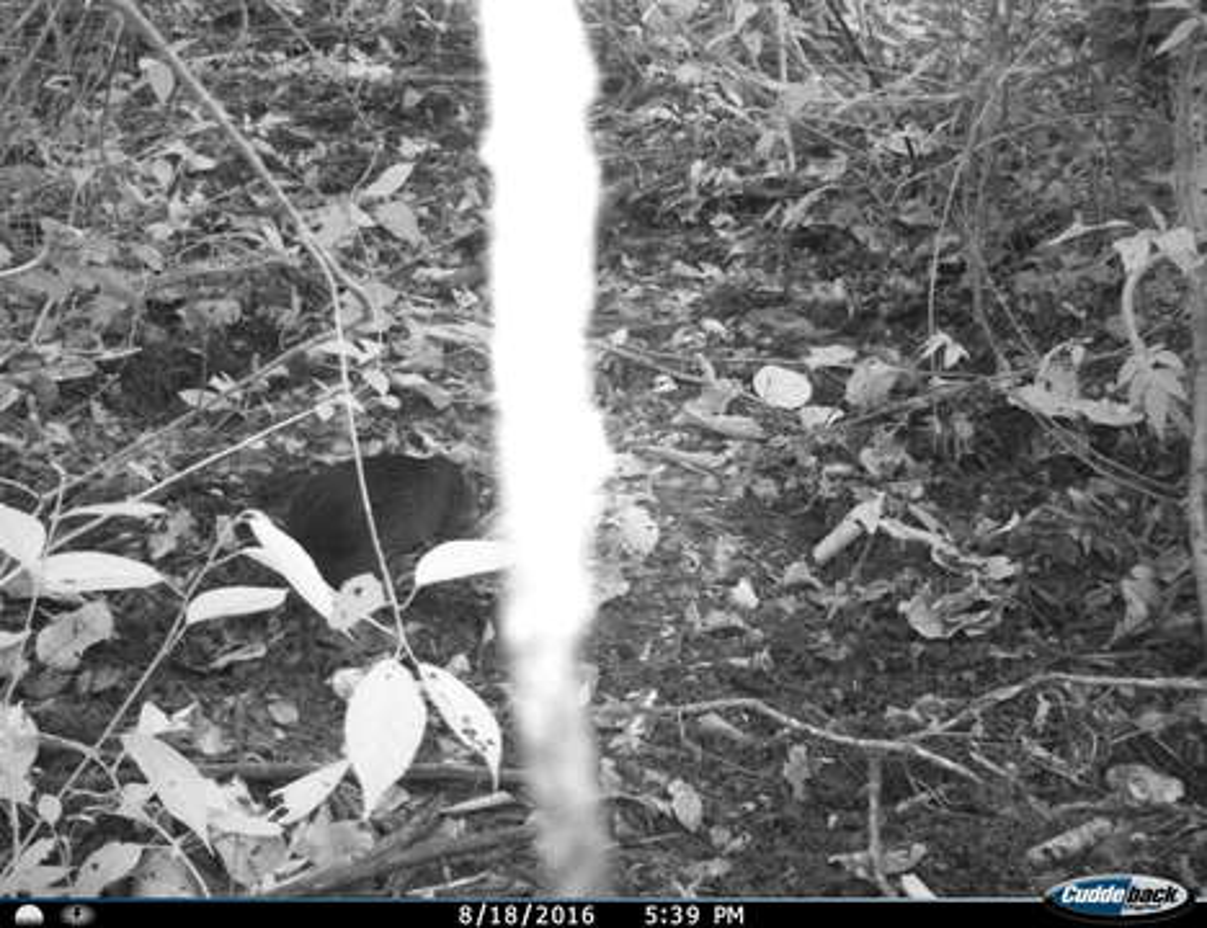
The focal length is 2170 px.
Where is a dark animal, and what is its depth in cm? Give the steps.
Position in the image: (395, 511)
Edge pixels: (290, 532), (473, 491)
Size in pixels = √((473 − 290)² + (532 − 491)²) = 188 px
Real size ≈ 40.0 cm
Depth = focal length × real size ÷ size in pixels = 2170 × 40.0 ÷ 188 = 461.7 cm
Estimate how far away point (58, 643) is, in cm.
415.6
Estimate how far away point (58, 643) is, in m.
4.156
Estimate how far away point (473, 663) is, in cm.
433.8
